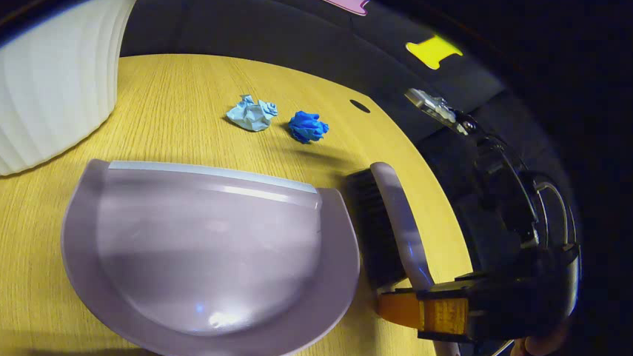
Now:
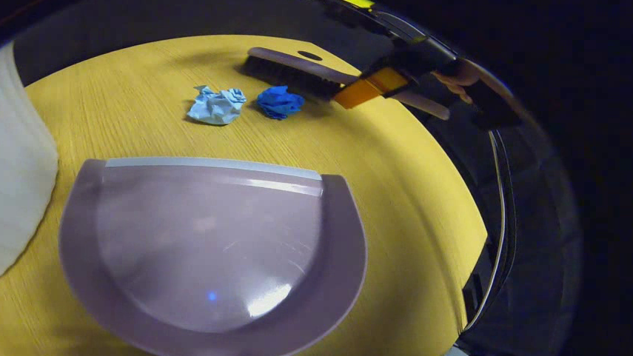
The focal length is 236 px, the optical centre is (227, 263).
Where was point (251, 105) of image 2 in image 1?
[282, 124]
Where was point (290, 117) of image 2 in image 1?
[312, 142]
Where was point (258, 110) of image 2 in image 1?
[286, 130]
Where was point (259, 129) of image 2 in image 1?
[281, 146]
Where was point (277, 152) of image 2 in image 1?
[289, 165]
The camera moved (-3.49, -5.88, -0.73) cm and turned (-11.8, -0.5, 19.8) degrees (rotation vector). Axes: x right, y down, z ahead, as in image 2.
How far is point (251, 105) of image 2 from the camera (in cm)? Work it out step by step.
In image 1: (282, 124)
Lens distortion: too large to triangulate
Estimated depth ≈ 22.0 cm
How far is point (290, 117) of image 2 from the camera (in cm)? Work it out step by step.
In image 1: (312, 142)
Lens distortion: too large to triangulate
Estimated depth ≈ 23.1 cm
